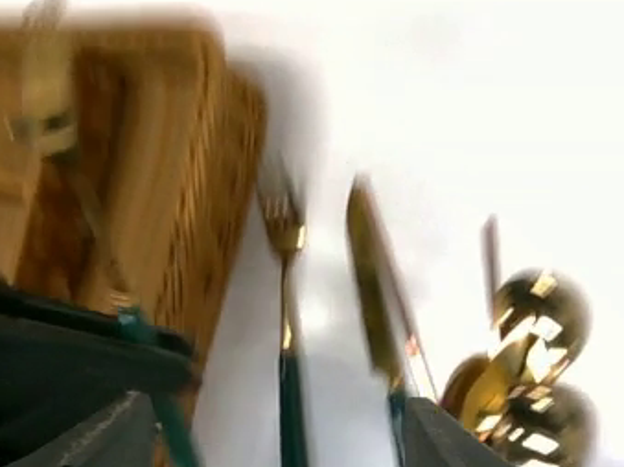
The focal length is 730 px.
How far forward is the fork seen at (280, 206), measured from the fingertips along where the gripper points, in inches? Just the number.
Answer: 9.3
